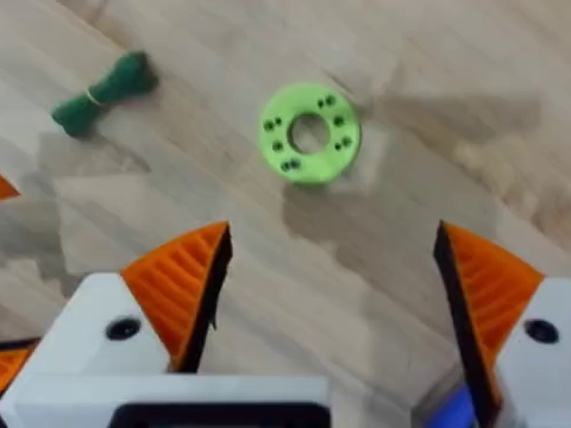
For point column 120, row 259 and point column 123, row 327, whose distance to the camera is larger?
Point column 120, row 259.

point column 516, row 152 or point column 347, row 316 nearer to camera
Point column 516, row 152.

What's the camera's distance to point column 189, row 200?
0.421 meters.

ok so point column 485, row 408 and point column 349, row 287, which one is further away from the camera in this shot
Point column 349, row 287.

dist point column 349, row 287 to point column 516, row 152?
0.197 meters.

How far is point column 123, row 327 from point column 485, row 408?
0.102 meters.

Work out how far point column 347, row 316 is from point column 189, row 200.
0.190 meters.

